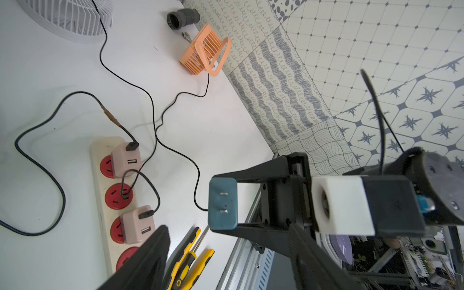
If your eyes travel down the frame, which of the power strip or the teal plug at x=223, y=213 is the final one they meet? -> The teal plug
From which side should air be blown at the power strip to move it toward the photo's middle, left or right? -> Left
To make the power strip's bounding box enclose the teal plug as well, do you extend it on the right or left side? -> Right
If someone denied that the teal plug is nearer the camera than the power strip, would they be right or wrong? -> Wrong
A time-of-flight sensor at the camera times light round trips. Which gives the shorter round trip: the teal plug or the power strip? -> The teal plug
